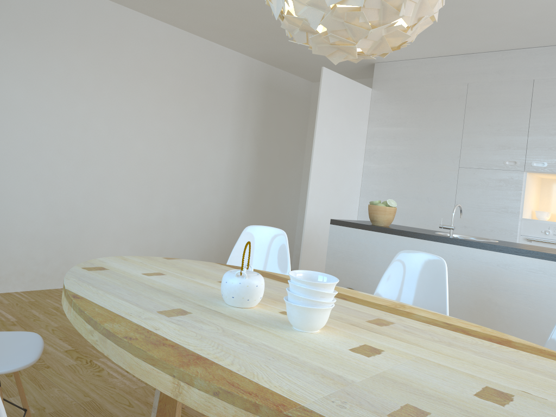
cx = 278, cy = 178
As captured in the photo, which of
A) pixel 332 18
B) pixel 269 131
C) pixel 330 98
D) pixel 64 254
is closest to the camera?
pixel 332 18

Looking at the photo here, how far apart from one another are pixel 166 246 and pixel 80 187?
118 cm

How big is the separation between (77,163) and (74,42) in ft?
3.56

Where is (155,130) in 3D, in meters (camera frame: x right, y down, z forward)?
(-1.27, -0.49, 5.00)

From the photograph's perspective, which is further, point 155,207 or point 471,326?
point 155,207

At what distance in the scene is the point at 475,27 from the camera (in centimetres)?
413

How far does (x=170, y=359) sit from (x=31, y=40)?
382cm

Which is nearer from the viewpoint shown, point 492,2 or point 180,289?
point 180,289

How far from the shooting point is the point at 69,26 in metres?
4.26

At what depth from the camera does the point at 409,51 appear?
197 inches

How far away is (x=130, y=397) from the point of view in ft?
7.92

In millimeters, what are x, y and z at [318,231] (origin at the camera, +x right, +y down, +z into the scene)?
(424, 547, 4975)

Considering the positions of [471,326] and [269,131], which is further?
[269,131]

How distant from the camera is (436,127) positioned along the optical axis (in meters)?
5.00

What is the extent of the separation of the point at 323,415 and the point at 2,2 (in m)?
4.18

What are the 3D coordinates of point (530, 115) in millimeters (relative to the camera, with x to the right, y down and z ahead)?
(2322, -578, 4425)

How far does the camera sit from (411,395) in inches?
40.2

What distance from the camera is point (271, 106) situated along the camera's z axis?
6.28m

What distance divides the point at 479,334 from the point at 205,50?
4.54 meters

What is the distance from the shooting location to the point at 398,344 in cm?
137

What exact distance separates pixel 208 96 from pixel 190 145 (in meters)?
0.61

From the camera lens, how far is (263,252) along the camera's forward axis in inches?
111

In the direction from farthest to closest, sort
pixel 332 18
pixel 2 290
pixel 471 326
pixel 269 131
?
pixel 269 131 → pixel 2 290 → pixel 471 326 → pixel 332 18
